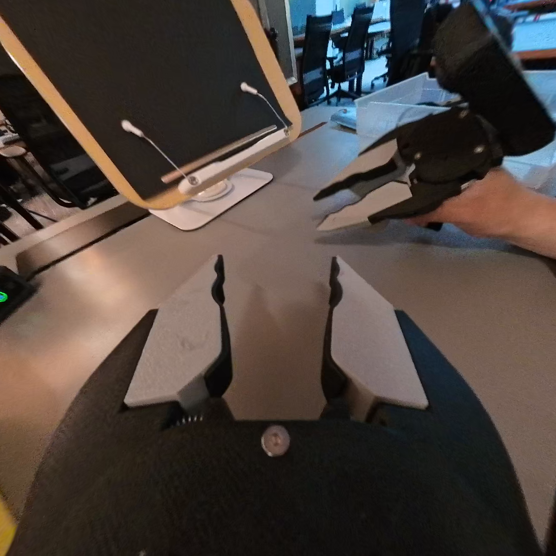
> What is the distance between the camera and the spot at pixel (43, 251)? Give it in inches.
16.6 in.
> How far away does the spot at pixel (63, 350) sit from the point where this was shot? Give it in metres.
0.264 m.
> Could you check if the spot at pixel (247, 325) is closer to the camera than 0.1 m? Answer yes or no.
No.
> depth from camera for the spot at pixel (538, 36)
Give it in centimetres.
121.5 cm.
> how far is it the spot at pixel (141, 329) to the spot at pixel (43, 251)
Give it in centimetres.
51.2 cm.
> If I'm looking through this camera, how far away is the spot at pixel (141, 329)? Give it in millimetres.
82 mm.
